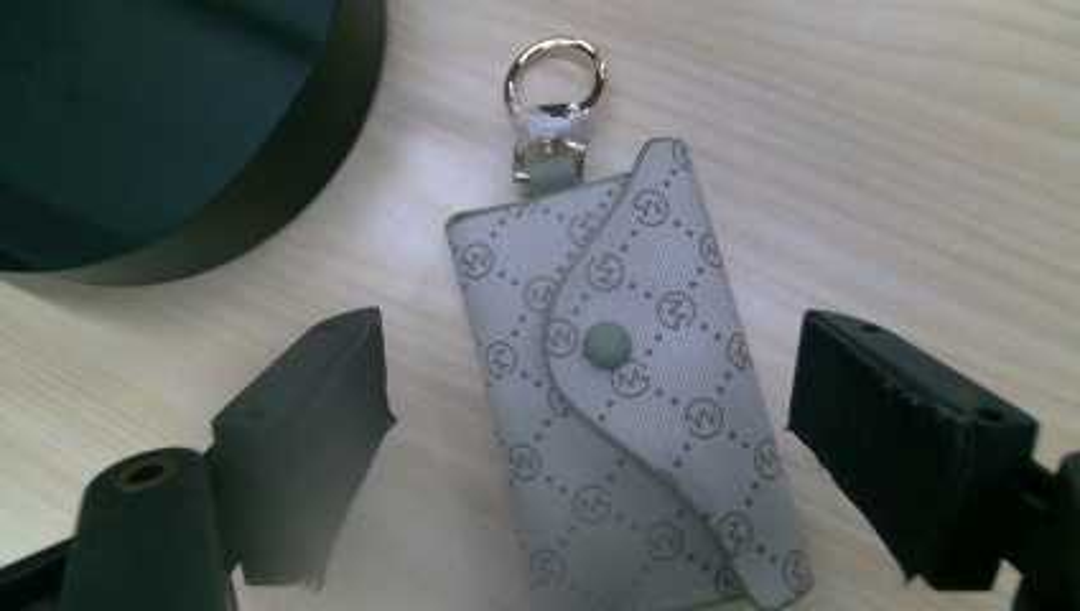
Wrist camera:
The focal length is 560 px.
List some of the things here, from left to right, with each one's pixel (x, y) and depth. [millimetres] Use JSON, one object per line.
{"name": "black round container", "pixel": [143, 141], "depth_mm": 161}
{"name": "gray patterned key wallet", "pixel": [638, 444], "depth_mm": 118}

